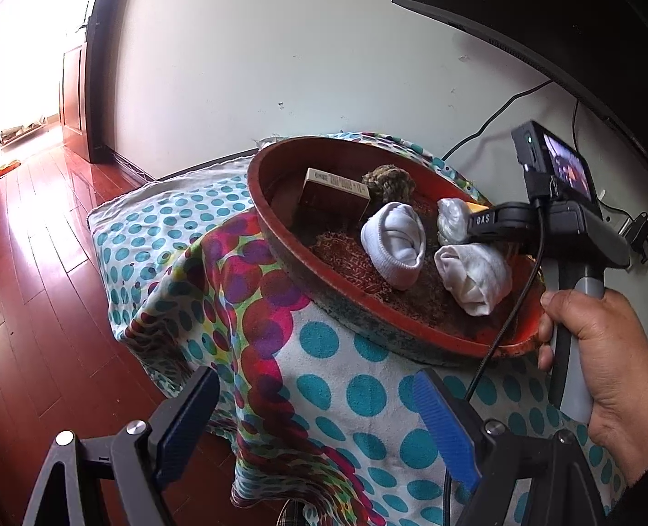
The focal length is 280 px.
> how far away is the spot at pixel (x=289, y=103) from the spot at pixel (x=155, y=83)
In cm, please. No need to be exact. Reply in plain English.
From the spot at pixel (x=155, y=83) to the spot at pixel (x=289, y=103) it is 73 cm.
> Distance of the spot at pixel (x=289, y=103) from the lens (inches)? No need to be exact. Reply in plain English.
The range from the camera to the spot at pixel (x=289, y=103) is 25 in.
